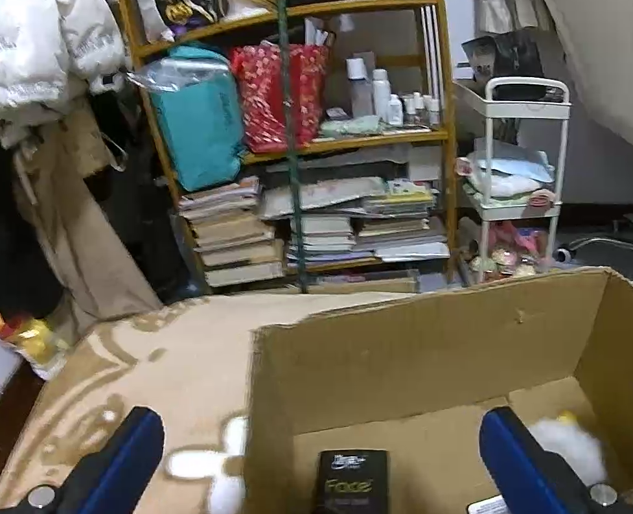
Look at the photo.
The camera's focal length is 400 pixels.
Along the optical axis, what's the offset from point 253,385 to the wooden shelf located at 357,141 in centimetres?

71.0

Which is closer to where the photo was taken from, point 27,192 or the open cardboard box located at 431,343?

open cardboard box located at 431,343

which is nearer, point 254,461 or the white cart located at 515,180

point 254,461

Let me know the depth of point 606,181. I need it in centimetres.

116.6

